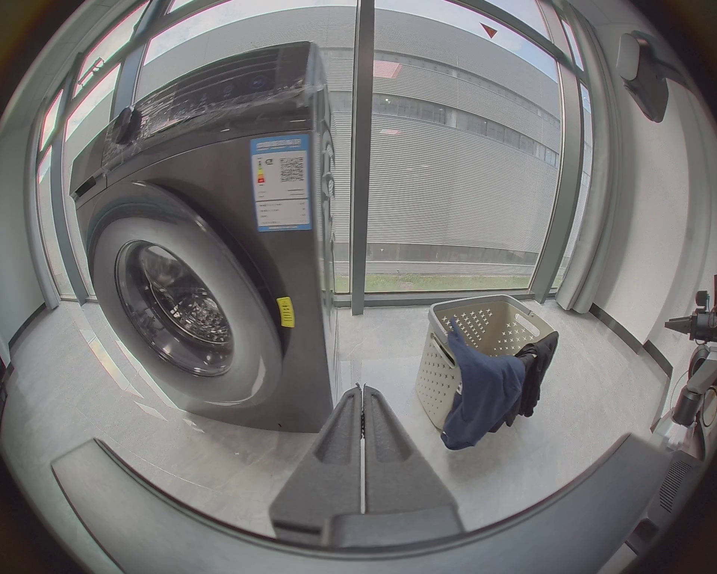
Input: How far is pixel (491, 321) away from pixel (317, 398), in metres?
Output: 0.649
Input: From the camera's viewpoint, is pixel (313, 351) closer in than pixel (443, 123)?
Output: Yes
Input: Which lies at a shorter distance from the camera: pixel (315, 233) or pixel (511, 192)?
Output: pixel (315, 233)
Input: How far is pixel (315, 233) to pixel (313, 351), in metres?
Output: 0.200
Input: Camera distance of pixel (317, 398), in metres?
Output: 0.394
Input: Pixel (457, 450): less than 0.8 m from camera?
Output: Yes
Input: Say how far pixel (457, 450) is from pixel (443, 123). Answer in metres.
Output: 1.387
Input: please estimate depth for pixel (491, 321)
Answer in metres.
Output: 0.634
